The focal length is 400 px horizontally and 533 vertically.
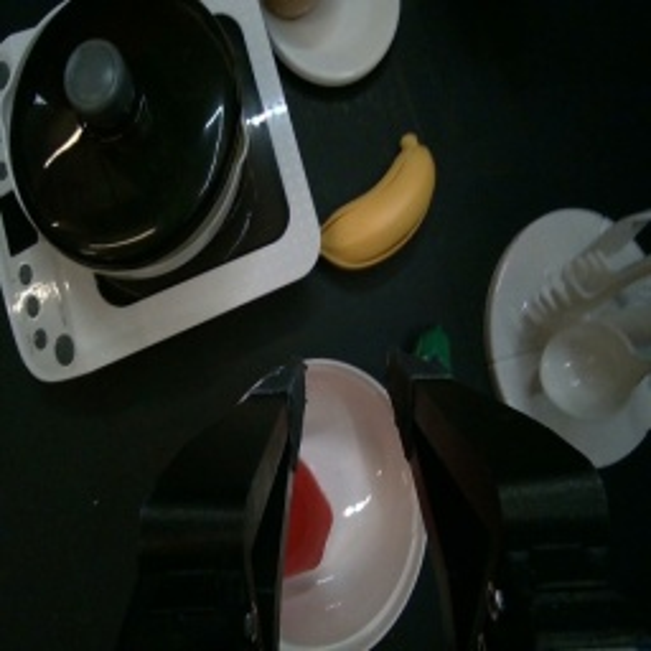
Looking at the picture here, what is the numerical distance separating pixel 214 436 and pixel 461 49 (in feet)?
0.988

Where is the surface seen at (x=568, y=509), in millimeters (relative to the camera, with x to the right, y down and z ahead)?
(43, 25, 71)

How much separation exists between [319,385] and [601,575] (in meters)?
0.189

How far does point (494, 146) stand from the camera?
0.965ft

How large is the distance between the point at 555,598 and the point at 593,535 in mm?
13

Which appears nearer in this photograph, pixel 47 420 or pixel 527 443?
pixel 527 443

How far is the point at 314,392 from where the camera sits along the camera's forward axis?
25.0 cm

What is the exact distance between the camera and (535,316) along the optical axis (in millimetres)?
270

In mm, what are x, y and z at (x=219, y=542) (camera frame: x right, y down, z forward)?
(-19, 29, 70)

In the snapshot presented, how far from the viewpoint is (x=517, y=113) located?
30.0 cm

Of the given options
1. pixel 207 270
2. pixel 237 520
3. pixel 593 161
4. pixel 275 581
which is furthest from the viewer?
pixel 593 161

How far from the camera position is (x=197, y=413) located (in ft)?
0.797

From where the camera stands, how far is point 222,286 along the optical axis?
0.210m

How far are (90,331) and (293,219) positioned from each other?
11.2 cm

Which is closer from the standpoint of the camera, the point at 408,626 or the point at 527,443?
the point at 527,443

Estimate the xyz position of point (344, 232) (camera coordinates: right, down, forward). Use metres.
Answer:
(0.011, -0.043, 0.252)

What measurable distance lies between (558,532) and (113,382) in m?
0.238

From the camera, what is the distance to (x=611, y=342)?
0.250 metres

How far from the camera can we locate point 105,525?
0.227 metres

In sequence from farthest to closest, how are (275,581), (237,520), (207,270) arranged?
1. (207,270)
2. (275,581)
3. (237,520)

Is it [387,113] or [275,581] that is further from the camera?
[387,113]

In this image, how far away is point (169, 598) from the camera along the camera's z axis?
0.068 m

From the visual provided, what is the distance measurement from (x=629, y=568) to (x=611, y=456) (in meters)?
0.056
